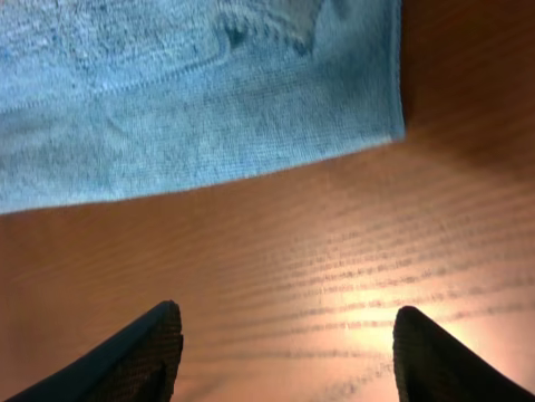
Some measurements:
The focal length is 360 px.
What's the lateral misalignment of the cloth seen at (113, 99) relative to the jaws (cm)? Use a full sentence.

Lining my fingers up with the cloth seen at (113, 99) takes a sideways move of 9 centimetres left.

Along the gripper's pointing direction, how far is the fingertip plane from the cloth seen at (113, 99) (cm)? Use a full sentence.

Measured along the approach axis, the fingertips are short of the cloth seen at (113, 99) by 11 centimetres.

